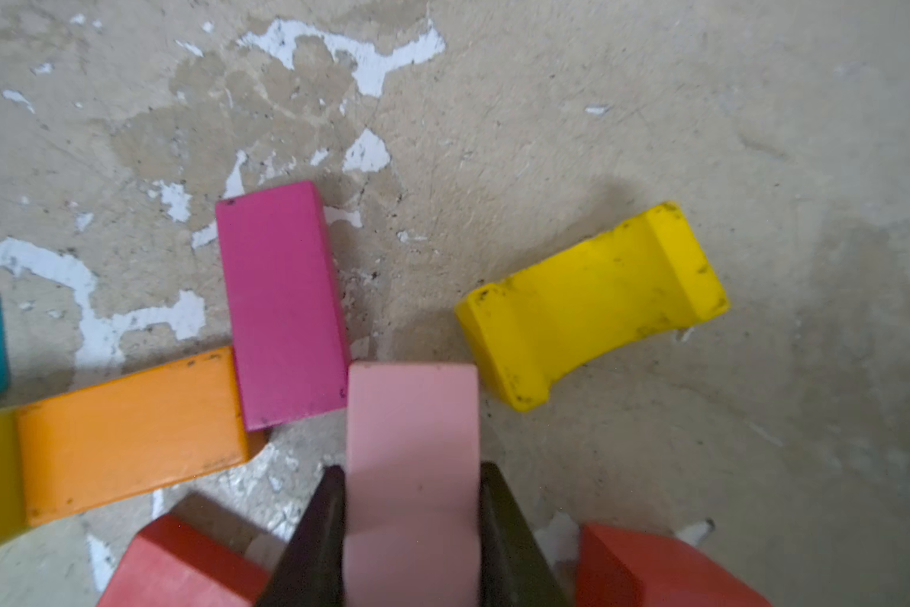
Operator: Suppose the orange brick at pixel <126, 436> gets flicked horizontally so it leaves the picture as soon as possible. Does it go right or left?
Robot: left
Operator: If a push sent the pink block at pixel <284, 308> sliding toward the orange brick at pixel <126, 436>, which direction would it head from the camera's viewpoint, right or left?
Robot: left
